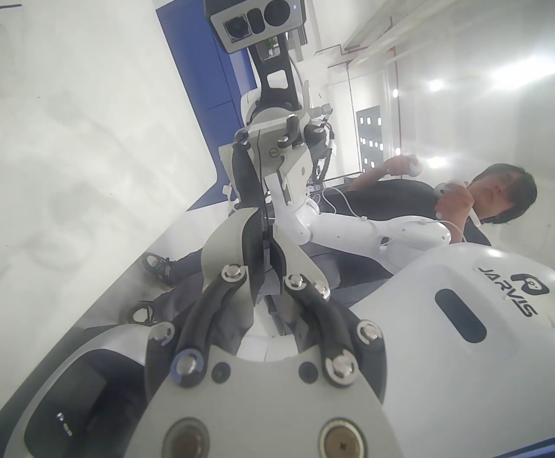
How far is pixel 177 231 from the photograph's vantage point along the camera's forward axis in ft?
4.821

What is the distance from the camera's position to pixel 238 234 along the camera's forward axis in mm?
109

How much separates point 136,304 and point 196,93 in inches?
37.94

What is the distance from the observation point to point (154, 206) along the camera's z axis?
36.6cm

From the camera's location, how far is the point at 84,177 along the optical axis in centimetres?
25.4

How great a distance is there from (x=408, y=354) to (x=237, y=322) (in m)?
0.239

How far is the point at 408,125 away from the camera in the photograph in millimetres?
5530

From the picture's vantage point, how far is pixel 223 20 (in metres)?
0.133

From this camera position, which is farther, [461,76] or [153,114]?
[461,76]

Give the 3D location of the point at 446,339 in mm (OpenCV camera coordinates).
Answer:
(190, 119, 210)

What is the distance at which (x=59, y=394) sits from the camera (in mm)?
450

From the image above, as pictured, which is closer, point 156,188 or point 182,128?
point 156,188

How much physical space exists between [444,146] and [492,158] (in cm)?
117.9

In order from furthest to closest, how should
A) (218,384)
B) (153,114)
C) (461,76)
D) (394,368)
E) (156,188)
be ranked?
(461,76)
(153,114)
(156,188)
(394,368)
(218,384)

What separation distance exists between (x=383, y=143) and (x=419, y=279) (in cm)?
712.5

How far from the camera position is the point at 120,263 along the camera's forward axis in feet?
0.913

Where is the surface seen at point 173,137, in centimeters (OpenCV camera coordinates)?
(-22.4, -21.3, 47.6)

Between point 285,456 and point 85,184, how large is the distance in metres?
0.336

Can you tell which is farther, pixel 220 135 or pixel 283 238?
pixel 220 135

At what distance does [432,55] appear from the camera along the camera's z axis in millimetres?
4275

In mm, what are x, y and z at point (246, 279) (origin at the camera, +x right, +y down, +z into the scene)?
(-10, 22, 90)

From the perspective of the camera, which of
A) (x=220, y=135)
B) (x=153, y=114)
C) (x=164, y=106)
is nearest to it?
(x=153, y=114)

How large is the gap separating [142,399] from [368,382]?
0.856 m
